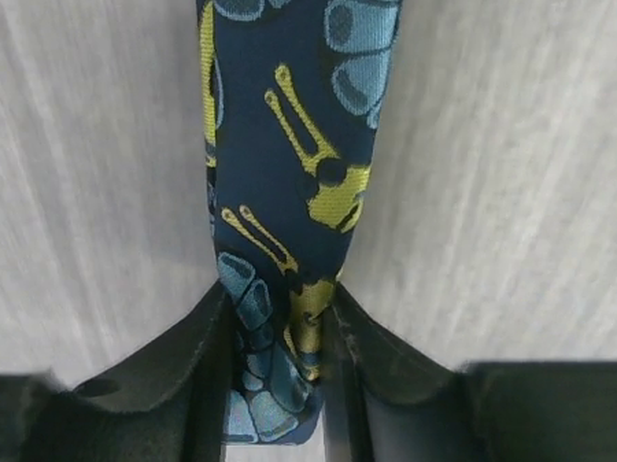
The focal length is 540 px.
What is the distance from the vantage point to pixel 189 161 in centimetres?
12.8

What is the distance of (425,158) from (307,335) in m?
0.05

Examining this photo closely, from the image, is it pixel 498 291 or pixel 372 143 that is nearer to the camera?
pixel 372 143

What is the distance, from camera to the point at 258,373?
0.13 m

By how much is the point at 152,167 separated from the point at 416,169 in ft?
0.21

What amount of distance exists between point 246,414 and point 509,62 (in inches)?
4.02

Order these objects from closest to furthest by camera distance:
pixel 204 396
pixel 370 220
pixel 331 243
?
pixel 204 396 → pixel 331 243 → pixel 370 220

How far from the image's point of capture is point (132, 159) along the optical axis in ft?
0.43

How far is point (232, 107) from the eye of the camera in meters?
0.10

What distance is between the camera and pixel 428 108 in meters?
0.11

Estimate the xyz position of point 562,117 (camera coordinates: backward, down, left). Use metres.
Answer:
(-0.108, -0.023, -0.051)

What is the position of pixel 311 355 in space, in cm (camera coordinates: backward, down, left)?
(-12.7, 2.9, -0.1)

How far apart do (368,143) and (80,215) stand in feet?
0.30

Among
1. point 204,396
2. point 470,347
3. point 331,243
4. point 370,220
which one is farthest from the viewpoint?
point 470,347

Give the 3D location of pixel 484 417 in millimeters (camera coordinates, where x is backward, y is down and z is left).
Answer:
(-38, 13, -12)

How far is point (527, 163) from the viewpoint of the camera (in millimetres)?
117

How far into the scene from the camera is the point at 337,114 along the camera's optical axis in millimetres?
92

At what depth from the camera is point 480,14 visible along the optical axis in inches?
3.83

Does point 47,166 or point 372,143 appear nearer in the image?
point 372,143

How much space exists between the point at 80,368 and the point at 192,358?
0.14m

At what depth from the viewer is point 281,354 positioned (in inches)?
5.07

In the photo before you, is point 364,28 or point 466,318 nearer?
point 364,28

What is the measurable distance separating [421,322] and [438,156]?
0.06m
